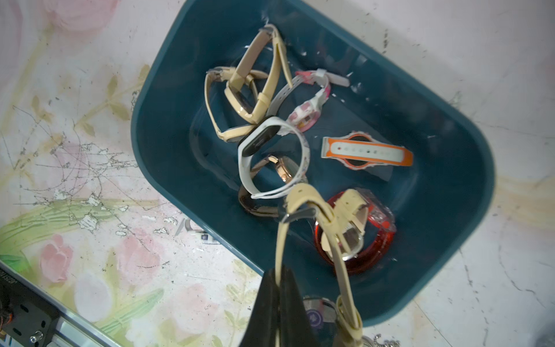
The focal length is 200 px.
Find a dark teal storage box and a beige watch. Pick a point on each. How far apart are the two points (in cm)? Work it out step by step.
Dark teal storage box: at (436, 194), depth ≈ 15.5 cm
Beige watch: at (251, 113), depth ≈ 16.1 cm
Offset across the image ≈ 16.1 cm
Depth offset = 16.1 − 15.5 = 0.6 cm
Total distance = √(offset across the image² + depth offset²) = √(16.1² + 0.6²) = 16.1 cm
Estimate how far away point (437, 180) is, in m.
0.157
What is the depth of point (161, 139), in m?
0.177
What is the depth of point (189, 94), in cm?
18.6
